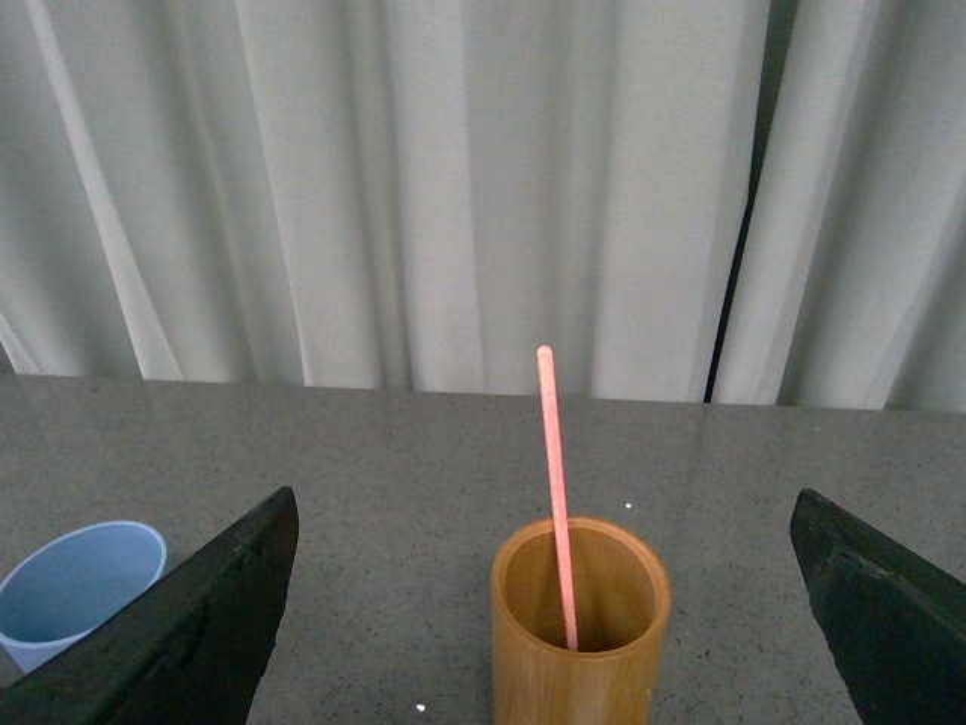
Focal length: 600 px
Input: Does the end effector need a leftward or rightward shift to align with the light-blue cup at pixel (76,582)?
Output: left
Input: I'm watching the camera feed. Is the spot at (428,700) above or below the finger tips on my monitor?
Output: below
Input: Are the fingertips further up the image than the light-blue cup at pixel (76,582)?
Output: yes
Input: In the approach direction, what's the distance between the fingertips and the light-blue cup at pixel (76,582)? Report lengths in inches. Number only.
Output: 6.3
